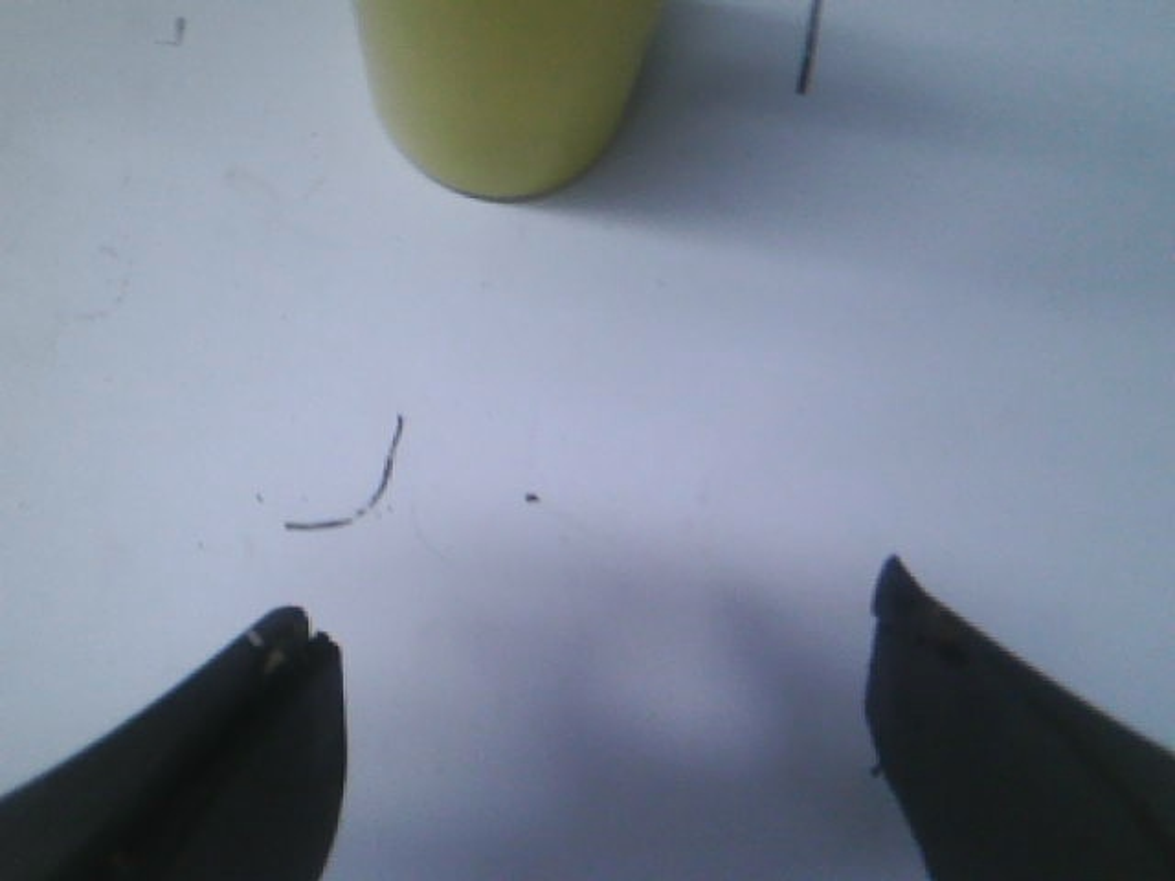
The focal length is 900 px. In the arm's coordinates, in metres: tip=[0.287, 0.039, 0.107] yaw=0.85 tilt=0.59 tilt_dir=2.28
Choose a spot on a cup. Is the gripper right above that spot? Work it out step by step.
Cup: at (500, 96)
Spot straight below the gripper: (563, 646)
Offset right in the image ≈ -0.014 m
Offset up in the image ≈ 0.105 m
Image right, in the arm's axes = (cos(yaw), sin(yaw)) = (cos(0.85), sin(0.85)) = (0.660, 0.751)
Image up, in the arm's axes = (-sin(yaw), cos(yaw)) = (-0.751, 0.660)
Move = offset right × image right + offset up × image up = -0.014 × (0.660, 0.751) + 0.105 × (-0.751, 0.660) = (-0.088, 0.059) m
Goal = tip + move = (0.287, 0.039) + (-0.088, 0.059) = (0.199, 0.098) m
Length of the move = √((-0.088)² + 0.059²) = 0.106 m
Lined up (within 0.02 m)? 0.106 ≥ 0.02, so no
